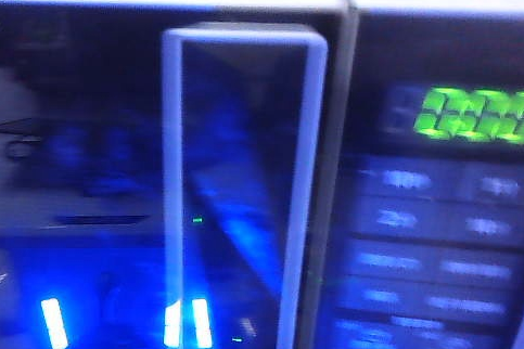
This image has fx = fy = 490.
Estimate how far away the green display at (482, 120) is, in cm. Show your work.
Actual span ≈ 1.6 cm
Edge pixels: (481, 142), (484, 88)
Span in pixels = √((484 − 481)² + (142 − 88)²) = 54 px
Depth = focal length × actual span / span in pixels = 490 × 1.6 / 54 = 14.5 cm
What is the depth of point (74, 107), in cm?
16.9
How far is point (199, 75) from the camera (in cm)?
12.2
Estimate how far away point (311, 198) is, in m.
0.168
